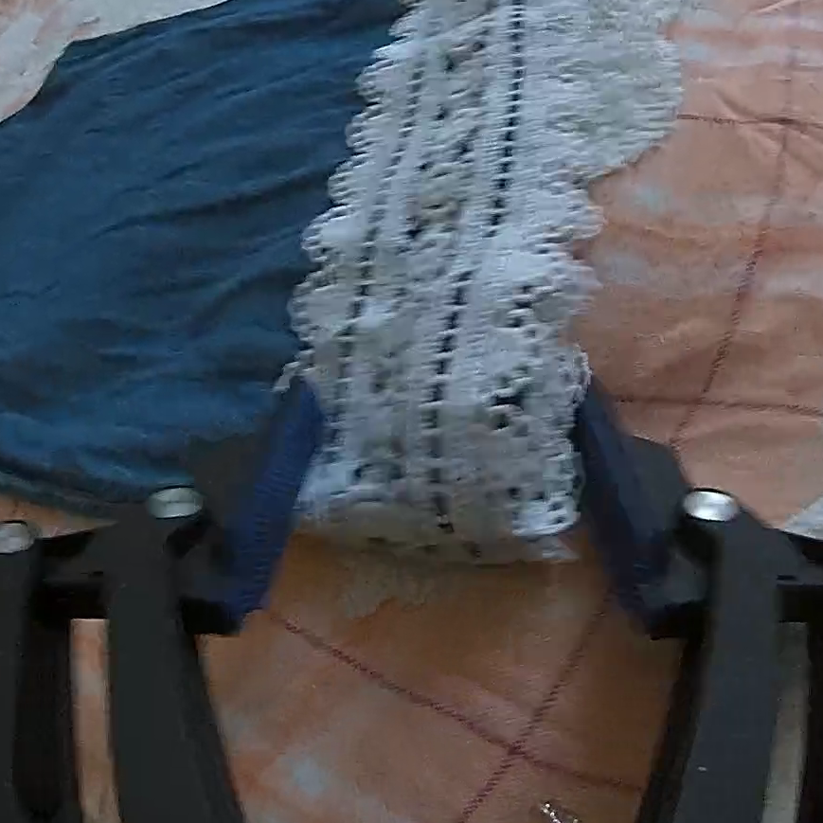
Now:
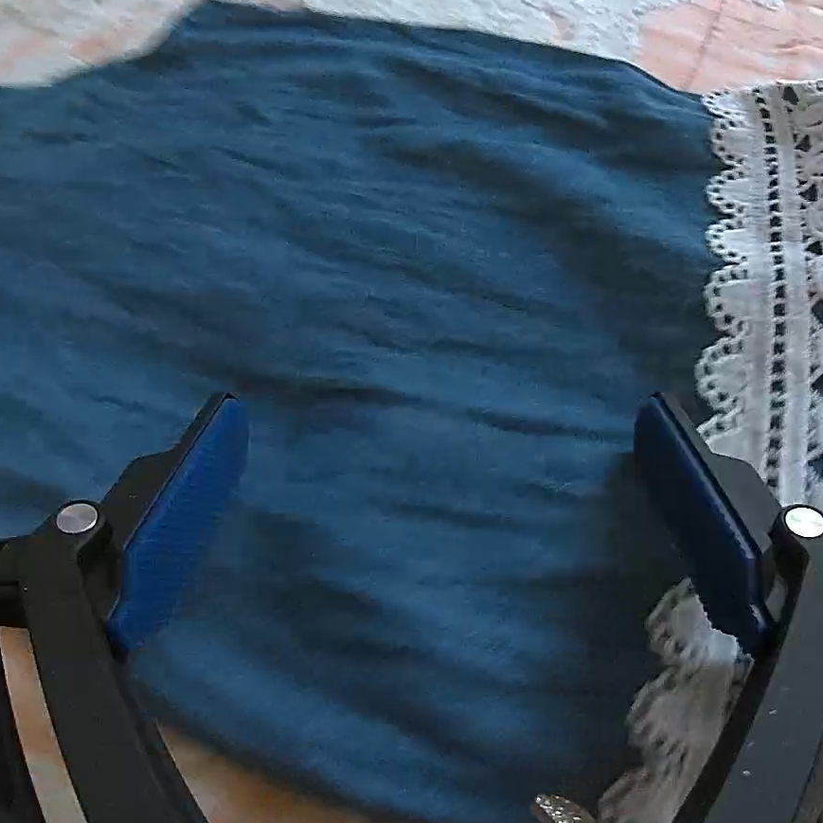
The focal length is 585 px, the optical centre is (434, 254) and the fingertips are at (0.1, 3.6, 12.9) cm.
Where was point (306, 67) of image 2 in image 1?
[130, 60]
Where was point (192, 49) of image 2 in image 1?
[72, 80]
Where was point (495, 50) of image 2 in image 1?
out of view
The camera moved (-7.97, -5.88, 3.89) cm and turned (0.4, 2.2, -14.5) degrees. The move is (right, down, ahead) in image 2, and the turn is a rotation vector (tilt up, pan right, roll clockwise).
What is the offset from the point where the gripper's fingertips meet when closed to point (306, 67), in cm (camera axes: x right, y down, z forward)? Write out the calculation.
In image 1: (130, 60)
Lens distortion: too large to triangulate
Depth by eye ≈ 20.3 cm
Right of the camera ≈ -4.7 cm
Down from the camera ≈ -6.8 cm
From the fingertips = (right, down, depth) - fingertips = (-4.7, -6.8, 20.3) - (0.1, 3.6, 12.9) = (-4.8, -10.4, 7.4) cm
Between the fingers? no
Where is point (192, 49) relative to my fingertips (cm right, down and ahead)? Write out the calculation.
In image 1: (72, 80)
Lens distortion: too large to triangulate
Depth by eye ≈ 22.2 cm
Right of the camera ≈ -10.3 cm
Down from the camera ≈ -8.7 cm
From the fingertips = (right, down, depth) - fingertips = (-10.3, -8.7, 22.2) - (0.1, 3.6, 12.9) = (-10.4, -12.3, 9.3) cm
Between the fingers? no
